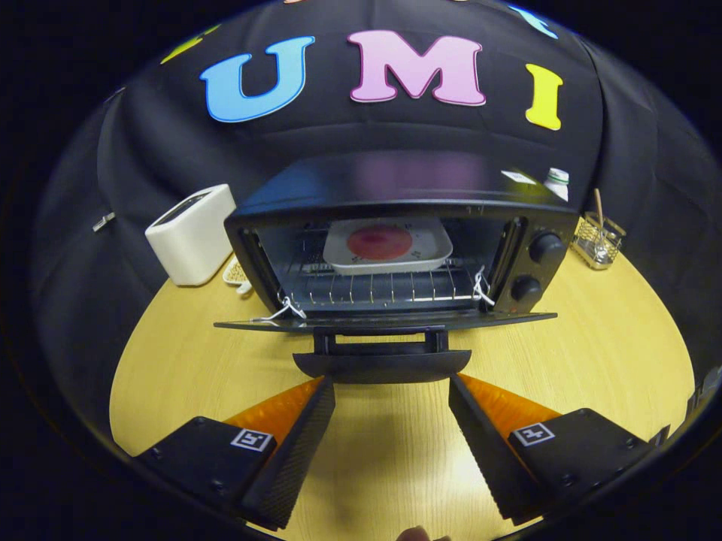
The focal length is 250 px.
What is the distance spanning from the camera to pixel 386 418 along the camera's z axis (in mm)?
203

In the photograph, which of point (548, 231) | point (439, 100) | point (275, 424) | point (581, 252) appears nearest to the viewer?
point (275, 424)

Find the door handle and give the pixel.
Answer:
[381,364]

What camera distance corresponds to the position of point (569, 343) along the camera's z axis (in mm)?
224

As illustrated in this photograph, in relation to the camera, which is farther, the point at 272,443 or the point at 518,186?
the point at 518,186

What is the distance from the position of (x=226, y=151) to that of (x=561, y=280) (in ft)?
2.831

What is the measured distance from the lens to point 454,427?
0.181m

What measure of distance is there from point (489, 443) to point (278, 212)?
0.190m

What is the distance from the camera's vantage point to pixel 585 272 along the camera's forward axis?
31.5 centimetres

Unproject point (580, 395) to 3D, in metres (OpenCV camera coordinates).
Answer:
(0.251, 0.168, 0.160)

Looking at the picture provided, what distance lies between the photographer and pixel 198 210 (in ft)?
1.251

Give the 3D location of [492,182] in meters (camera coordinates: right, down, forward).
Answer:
(0.113, -0.092, 0.183)

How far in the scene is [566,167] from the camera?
55.0cm

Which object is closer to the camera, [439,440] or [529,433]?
[529,433]

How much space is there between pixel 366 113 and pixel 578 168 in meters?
0.760

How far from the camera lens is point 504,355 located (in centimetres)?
23.8

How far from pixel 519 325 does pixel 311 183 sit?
1.023ft

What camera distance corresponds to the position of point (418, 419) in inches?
7.72
